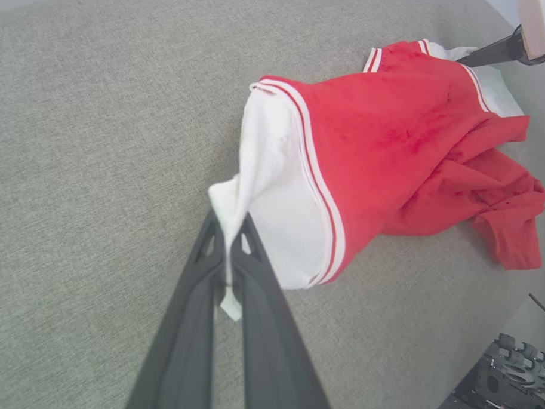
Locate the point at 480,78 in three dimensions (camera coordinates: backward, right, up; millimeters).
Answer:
(-373, 258, 157)

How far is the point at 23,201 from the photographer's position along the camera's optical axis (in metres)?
0.180

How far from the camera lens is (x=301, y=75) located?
0.289m

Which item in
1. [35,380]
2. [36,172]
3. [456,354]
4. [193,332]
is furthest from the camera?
[456,354]

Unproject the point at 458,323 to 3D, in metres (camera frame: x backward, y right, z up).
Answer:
(-0.269, 0.162, -0.104)

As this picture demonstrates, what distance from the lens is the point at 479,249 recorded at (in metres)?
0.297

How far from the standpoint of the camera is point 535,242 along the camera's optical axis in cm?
27.6

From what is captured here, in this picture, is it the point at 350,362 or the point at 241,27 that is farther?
the point at 241,27

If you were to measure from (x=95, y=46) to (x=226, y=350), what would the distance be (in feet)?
0.904

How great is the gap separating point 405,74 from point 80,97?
28.9 centimetres

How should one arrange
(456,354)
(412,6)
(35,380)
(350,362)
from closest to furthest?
(35,380) → (350,362) → (456,354) → (412,6)

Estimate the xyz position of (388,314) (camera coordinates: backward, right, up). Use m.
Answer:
(-0.245, 0.093, -0.088)

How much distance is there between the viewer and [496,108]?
0.361 meters

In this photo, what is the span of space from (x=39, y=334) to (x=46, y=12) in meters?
0.288

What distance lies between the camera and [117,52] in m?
0.243

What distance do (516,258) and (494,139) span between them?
0.110 meters

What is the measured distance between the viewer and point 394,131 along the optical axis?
0.248m

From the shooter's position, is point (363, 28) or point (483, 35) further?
point (483, 35)

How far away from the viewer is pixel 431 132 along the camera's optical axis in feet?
0.880

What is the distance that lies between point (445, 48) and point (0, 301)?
512mm

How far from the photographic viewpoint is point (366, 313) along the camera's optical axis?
238mm

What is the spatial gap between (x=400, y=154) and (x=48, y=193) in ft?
0.871

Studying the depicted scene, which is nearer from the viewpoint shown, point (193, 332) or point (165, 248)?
point (193, 332)
